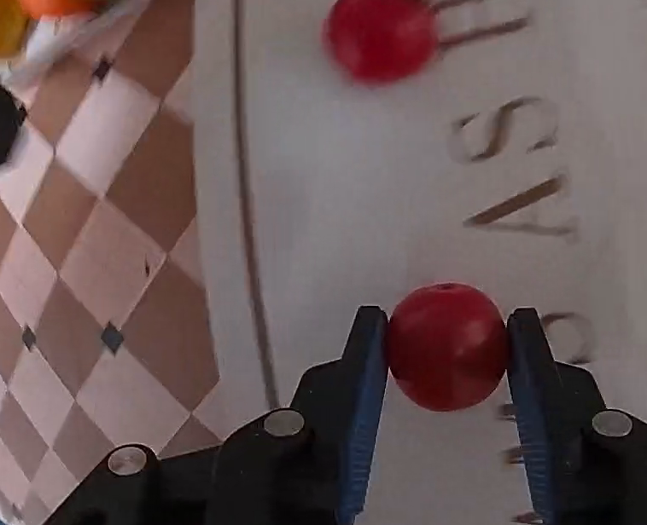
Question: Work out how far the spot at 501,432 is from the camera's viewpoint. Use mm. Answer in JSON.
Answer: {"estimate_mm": 139}

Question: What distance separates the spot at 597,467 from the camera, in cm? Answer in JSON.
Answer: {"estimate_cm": 6.6}

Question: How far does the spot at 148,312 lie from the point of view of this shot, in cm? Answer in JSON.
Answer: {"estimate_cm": 20.5}

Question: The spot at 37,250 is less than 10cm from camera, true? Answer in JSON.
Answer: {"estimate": false}

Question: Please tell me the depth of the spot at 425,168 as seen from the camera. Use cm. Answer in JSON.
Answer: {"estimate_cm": 14.8}

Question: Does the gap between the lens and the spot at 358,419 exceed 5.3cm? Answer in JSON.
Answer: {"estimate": true}

